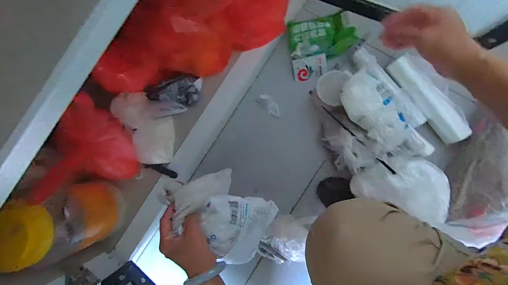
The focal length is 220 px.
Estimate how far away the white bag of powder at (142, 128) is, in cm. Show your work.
Opposite edges: (129, 92), (169, 162)
True size ≈ 21.2 cm
Size in pixels = sqrt((169 - 129)^2 + (162 - 92)^2) = 81 px
Depth = focal length * true size / size in pixels = 220 * 21.2 / 81 = 57.6 cm
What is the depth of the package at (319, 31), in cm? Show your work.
Opposite edges: (288, 45), (355, 29)
True size ≈ 19.5 cm
Size in pixels = sqrt((355 - 288)^2 + (45 - 29)^2) = 69 px
Depth = focal length * true size / size in pixels = 220 * 19.5 / 69 = 62.2 cm
